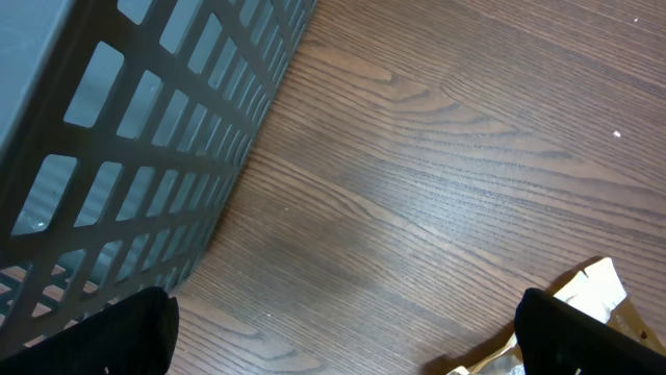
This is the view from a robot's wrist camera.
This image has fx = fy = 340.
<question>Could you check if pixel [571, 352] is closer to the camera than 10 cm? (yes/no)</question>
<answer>Yes</answer>
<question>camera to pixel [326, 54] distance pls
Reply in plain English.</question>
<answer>In this image, the depth of pixel [326, 54] is roughly 33.6 cm.</answer>
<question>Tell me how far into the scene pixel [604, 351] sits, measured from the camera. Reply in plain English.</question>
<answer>Pixel [604, 351] is at a depth of 6.4 cm.</answer>
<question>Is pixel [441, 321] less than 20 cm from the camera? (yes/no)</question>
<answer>No</answer>
